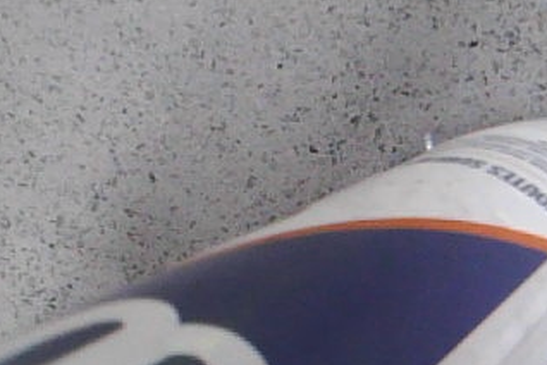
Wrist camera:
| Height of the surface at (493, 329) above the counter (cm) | 13 |
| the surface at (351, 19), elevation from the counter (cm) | 0 |
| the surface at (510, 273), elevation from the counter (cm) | 12 |
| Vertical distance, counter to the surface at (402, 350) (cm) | 15 |
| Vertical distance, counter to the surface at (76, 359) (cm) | 19 |
